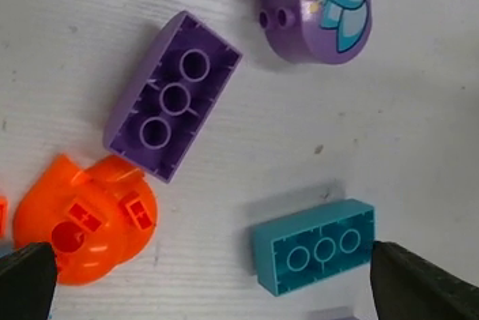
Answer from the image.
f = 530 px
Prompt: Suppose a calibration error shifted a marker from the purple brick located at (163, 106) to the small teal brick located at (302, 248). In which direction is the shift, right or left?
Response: right

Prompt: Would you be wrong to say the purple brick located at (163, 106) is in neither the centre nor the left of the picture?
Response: yes

